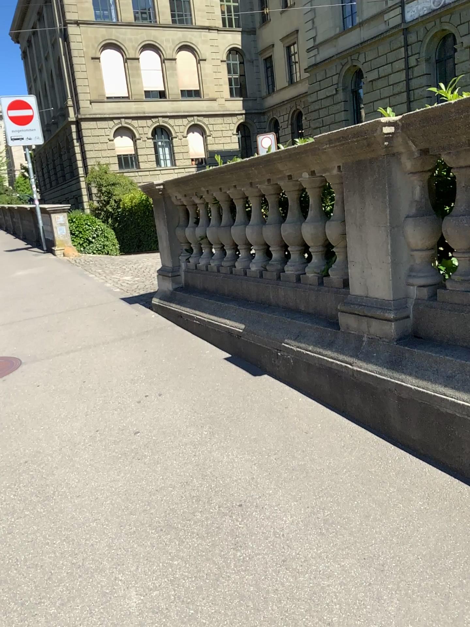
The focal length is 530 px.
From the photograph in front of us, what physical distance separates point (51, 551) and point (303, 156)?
235cm

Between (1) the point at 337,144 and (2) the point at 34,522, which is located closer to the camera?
(2) the point at 34,522

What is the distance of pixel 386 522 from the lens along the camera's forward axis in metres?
2.04

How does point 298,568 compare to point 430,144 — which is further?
point 430,144

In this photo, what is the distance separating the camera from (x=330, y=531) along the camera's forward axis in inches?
79.6

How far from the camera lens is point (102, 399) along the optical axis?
3445 millimetres

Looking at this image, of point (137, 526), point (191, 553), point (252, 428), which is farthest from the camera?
point (252, 428)

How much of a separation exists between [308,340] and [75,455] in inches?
57.8

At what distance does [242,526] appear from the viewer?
2.11 metres

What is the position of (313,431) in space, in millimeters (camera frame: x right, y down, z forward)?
(410, 633, 2785)

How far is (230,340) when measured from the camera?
4.13m

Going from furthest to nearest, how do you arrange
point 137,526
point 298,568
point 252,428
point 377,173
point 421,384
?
point 252,428 → point 377,173 → point 421,384 → point 137,526 → point 298,568

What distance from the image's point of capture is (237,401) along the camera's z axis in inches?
128

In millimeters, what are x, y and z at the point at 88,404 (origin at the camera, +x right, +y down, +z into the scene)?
(-953, 596, 3385)

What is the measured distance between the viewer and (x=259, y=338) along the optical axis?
3.66m

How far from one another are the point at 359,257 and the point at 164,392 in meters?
1.57

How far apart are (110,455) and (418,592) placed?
1.64m

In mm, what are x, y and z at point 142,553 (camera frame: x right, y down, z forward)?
(-361, 928, 2016)

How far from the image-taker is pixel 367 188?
2.66 meters

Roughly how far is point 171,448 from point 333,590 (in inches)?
48.6

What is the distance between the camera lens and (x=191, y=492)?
237cm

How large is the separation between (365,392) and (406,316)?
45 cm

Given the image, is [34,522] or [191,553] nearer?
[191,553]
